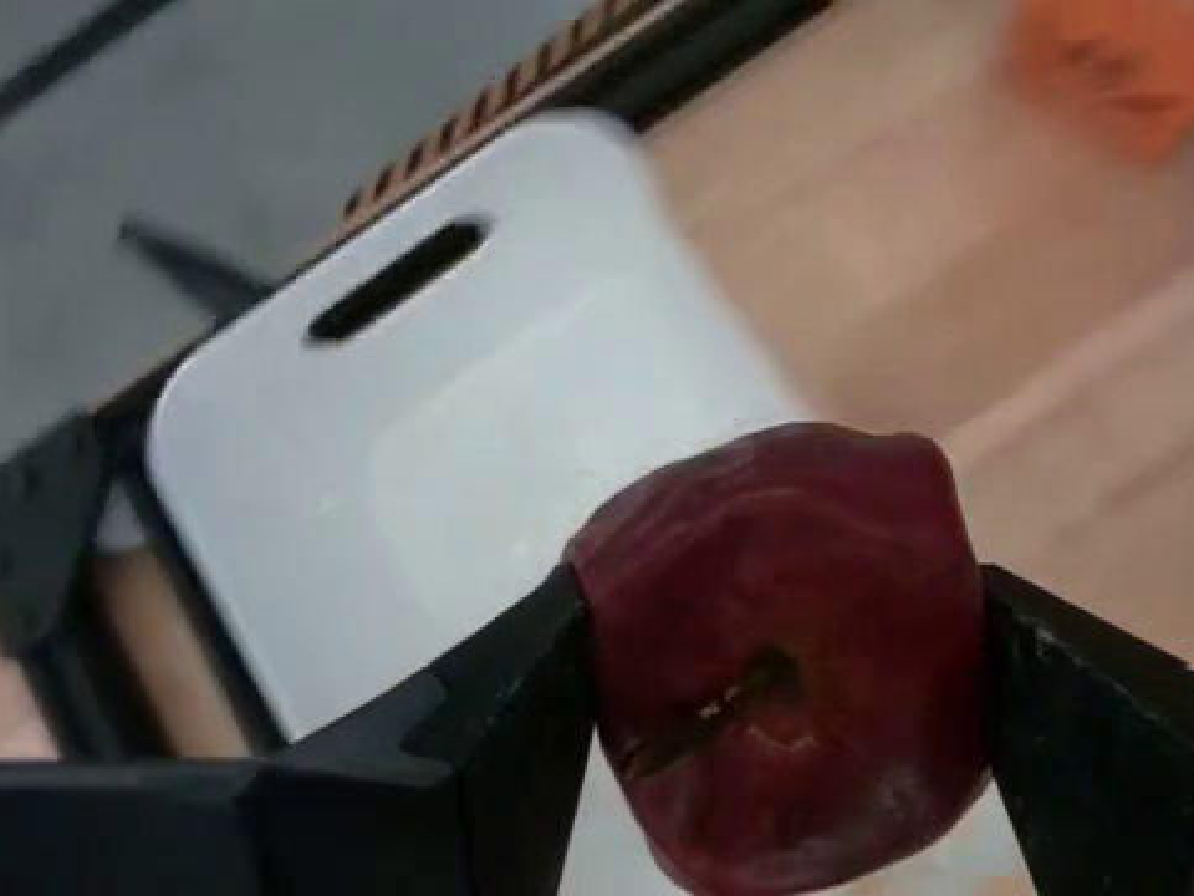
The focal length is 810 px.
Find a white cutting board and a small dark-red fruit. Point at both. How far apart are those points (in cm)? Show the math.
White cutting board: pixel (396, 474), depth ≈ 26.8 cm
Small dark-red fruit: pixel (782, 653), depth ≈ 9.6 cm
Offset in the image plane ≈ 11.3 cm
Depth offset = 26.8 - 9.6 = 17.2 cm
Straight-line distance = sqrt(offset in the image plane^2 + depth offset^2) = sqrt(11.3^2 + 17.2^2) = 20.6 cm
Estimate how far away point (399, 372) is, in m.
0.272
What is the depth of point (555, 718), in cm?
8.1
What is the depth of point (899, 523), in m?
0.099
